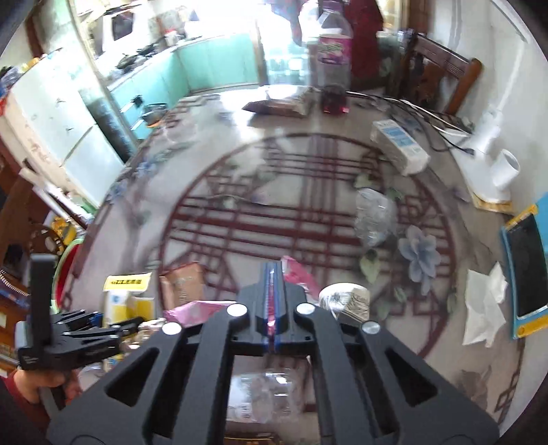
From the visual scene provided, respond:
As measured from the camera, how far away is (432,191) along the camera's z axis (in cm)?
27.6

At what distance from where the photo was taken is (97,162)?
1276mm

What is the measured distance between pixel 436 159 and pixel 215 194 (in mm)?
421

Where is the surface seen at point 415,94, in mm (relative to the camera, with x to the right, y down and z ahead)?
(548, -460, 574)

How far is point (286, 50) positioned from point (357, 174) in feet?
2.871

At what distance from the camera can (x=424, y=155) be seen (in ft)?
0.889

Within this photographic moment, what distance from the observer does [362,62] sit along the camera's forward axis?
0.681 meters

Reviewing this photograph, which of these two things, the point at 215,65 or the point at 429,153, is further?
the point at 215,65

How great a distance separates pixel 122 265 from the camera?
272 mm

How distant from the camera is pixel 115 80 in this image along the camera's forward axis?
1422 mm

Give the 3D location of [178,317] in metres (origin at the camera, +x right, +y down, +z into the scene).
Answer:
(-0.092, 0.100, 0.173)

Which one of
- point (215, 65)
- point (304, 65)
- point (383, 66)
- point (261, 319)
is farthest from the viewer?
point (215, 65)

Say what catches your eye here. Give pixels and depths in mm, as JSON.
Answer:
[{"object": "pink wrapper", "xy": [195, 313], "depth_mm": 181}]

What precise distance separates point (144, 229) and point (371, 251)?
0.346m

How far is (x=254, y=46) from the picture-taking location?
77.4 centimetres

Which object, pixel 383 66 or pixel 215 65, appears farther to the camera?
pixel 215 65

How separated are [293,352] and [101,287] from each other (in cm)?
35.9

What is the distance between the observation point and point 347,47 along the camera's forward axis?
0.274 meters
